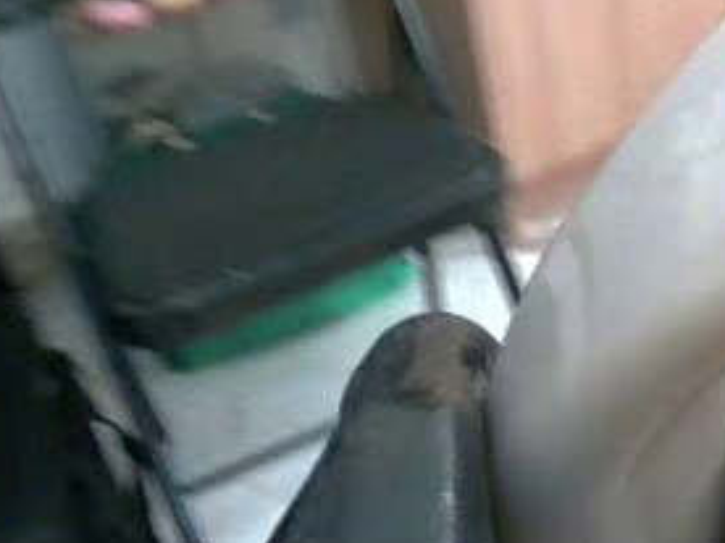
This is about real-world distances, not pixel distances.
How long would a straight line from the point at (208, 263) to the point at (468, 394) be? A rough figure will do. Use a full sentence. From the point at (208, 263) to the point at (468, 394) it is 0.85 metres.
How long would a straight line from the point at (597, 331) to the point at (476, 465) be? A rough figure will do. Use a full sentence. From the point at (597, 331) to the point at (476, 465) it is 0.01 metres.
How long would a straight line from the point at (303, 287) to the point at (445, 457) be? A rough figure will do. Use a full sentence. From the point at (303, 287) to the point at (445, 457) it is 0.83 metres.
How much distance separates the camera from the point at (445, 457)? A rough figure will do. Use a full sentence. The range from the camera to the point at (445, 457) is 0.07 metres.
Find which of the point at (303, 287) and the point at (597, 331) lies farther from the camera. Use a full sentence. For the point at (303, 287) versus the point at (597, 331), the deeper object is the point at (303, 287).
